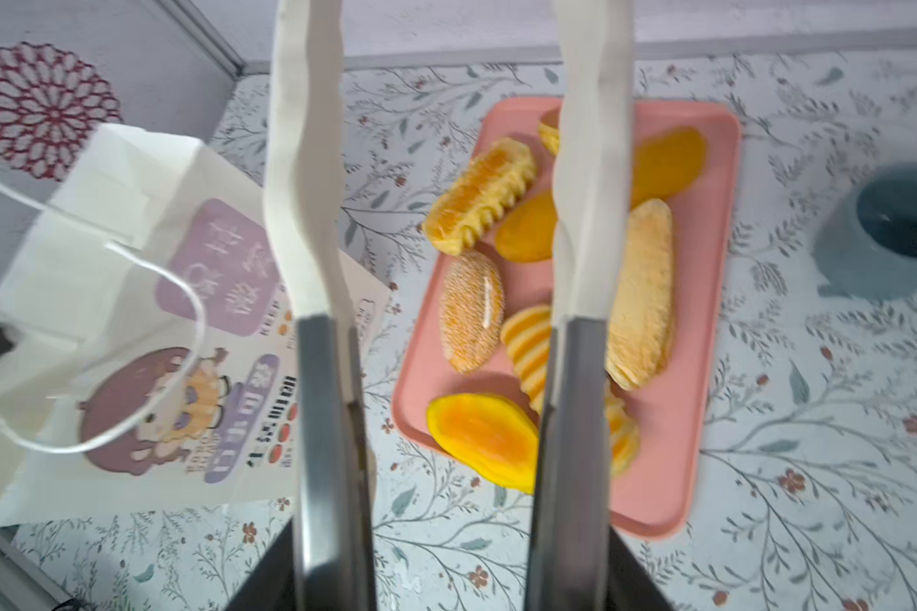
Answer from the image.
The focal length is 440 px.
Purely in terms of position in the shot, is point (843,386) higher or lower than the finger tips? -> Point (843,386) is higher in the shot.
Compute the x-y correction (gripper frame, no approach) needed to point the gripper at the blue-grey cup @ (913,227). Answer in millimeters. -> It's 355 millimeters right and 44 millimeters down.
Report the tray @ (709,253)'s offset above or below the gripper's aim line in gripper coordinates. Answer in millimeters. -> Go 90 millimeters down.
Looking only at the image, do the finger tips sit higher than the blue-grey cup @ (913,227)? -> No.
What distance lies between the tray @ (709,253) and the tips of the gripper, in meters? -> 0.387 meters, roughly.
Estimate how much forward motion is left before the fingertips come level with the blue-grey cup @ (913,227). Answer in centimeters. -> Estimated 23.9 centimeters.
